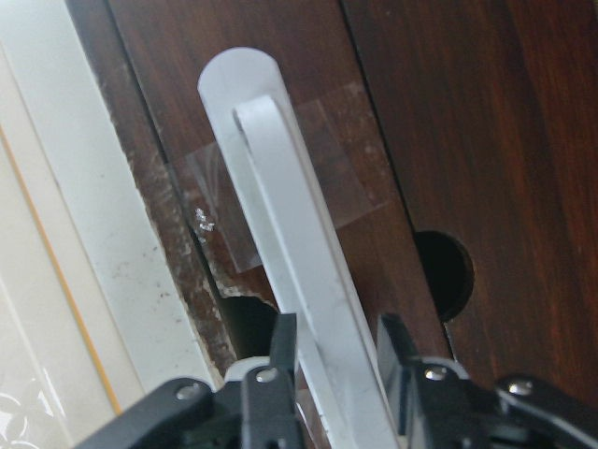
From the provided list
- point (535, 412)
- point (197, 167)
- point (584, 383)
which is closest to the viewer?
point (535, 412)

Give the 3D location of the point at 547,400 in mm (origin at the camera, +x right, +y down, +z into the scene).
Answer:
(53, 40, 97)

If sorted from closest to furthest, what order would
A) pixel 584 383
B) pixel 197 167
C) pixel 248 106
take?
pixel 248 106
pixel 197 167
pixel 584 383

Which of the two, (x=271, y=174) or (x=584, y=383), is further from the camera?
(x=584, y=383)

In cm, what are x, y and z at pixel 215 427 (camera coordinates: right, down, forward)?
(-2.0, 4.6, 9.8)

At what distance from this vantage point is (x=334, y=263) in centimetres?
14.3

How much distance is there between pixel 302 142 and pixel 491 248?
0.087 m

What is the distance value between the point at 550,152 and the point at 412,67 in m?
0.066

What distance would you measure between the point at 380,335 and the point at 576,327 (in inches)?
3.90

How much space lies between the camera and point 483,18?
6.56 inches

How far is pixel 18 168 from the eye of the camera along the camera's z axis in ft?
0.520

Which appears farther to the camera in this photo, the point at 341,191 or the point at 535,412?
the point at 341,191

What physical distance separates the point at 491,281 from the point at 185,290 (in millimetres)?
121

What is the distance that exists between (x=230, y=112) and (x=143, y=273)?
0.226ft

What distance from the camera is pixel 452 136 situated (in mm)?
170

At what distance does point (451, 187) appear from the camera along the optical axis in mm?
172

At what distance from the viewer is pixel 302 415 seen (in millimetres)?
167

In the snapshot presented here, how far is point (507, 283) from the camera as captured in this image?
178mm

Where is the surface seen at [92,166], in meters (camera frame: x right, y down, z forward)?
(-0.079, -0.021, 0.160)

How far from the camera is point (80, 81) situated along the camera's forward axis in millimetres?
156

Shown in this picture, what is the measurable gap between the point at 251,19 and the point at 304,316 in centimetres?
10.7

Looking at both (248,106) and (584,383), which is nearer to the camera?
(248,106)

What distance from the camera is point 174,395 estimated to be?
98mm
